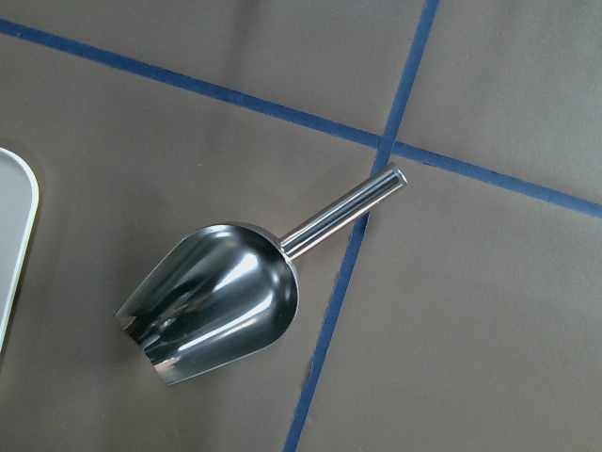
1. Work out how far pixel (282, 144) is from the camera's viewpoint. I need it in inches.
13.0in
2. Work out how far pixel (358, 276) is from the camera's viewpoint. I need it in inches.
13.5in
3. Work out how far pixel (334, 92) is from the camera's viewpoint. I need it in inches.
12.9in
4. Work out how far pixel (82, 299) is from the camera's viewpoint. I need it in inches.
13.4in
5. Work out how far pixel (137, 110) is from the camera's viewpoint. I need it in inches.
12.8in
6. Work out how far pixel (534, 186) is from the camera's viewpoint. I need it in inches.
13.3in
